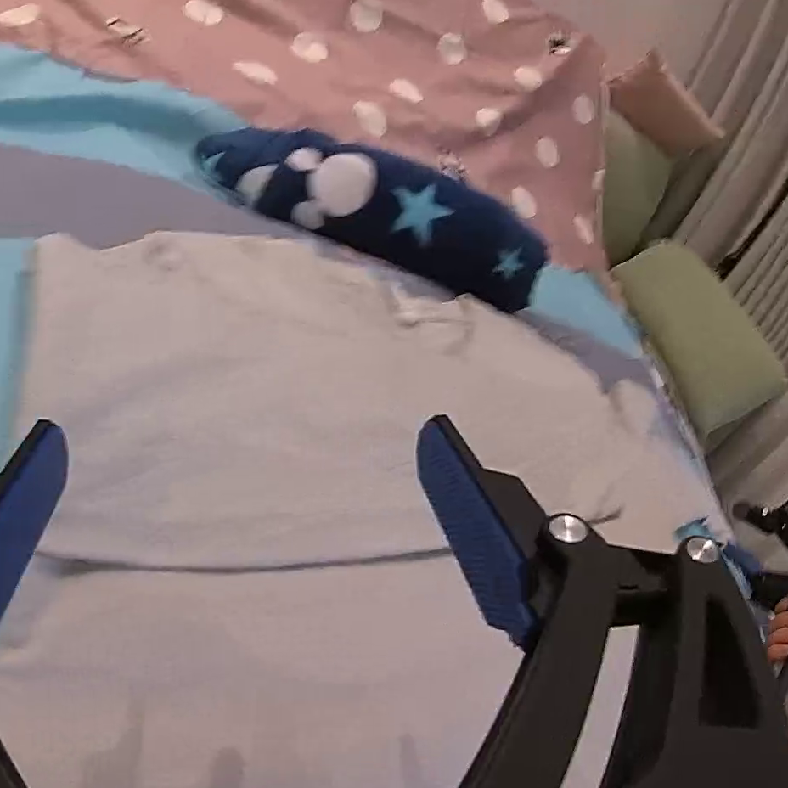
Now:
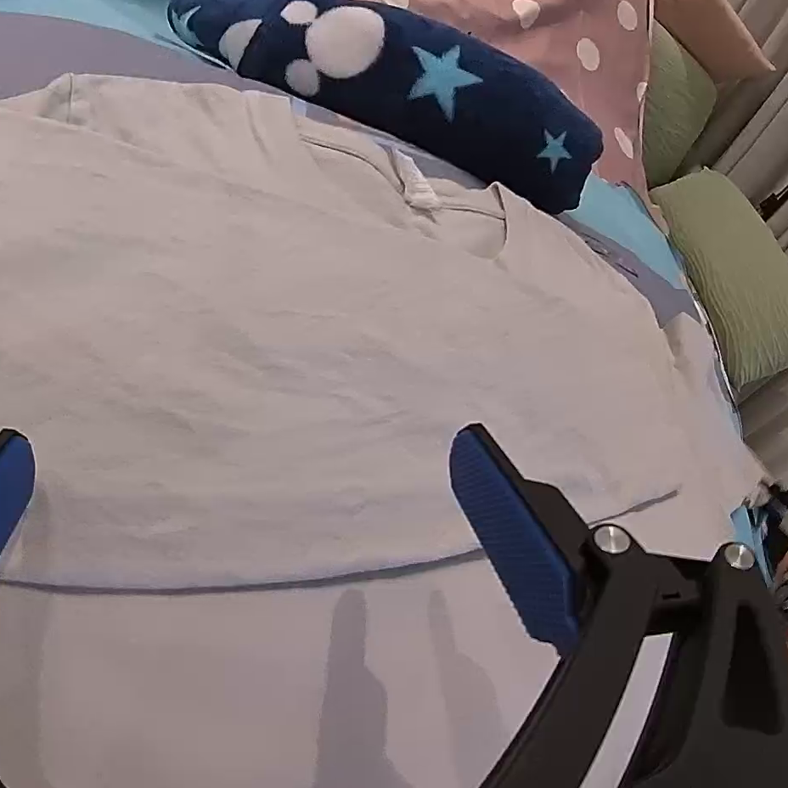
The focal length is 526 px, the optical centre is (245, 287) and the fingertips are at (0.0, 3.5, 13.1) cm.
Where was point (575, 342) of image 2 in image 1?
[526, 412]
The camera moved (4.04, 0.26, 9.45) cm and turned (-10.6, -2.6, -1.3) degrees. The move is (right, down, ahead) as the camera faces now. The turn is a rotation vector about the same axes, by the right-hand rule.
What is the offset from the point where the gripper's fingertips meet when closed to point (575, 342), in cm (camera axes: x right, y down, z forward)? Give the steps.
Same point in image 1: (526, 412)
Lens distortion: too large to triangulate
Estimated depth ≈ 24.4 cm
Right of the camera ≈ 17.9 cm
Down from the camera ≈ 3.0 cm
From the fingertips = (right, down, depth) − fingertips = (17.9, 3.0, 24.4) − (0.0, 3.5, 13.1) = (17.9, -0.5, 11.3) cm
Would closing now pinch that exact spot? no
